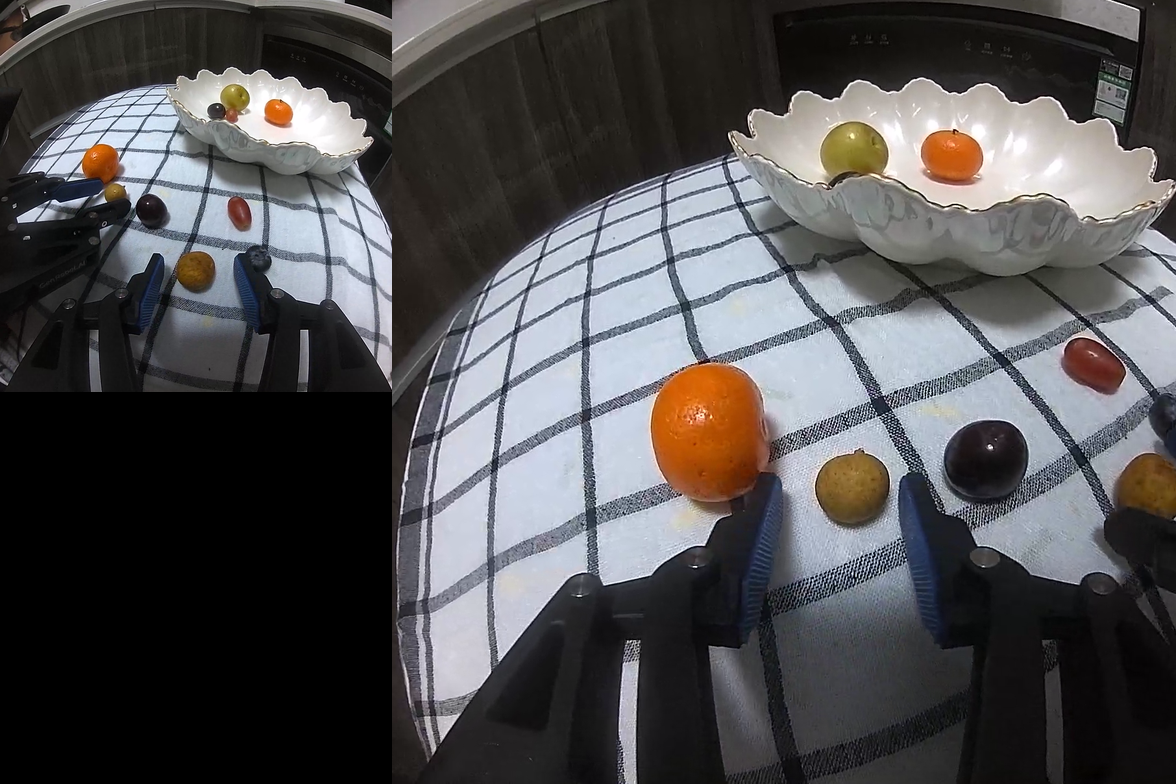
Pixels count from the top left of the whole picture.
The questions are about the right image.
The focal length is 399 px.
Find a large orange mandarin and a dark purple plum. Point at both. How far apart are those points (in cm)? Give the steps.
Large orange mandarin: at (708, 431), depth ≈ 10.9 cm
Dark purple plum: at (986, 460), depth ≈ 11.4 cm
Gap across the image ≈ 8.3 cm
Depth gap = 11.4 − 10.9 = 0.5 cm
Straight-line distance = √(gap across the image² + depth gap²) = √(8.3² + 0.5²) = 8.3 cm
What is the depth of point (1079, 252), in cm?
15.4
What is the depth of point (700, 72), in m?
0.50
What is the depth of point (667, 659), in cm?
5.0
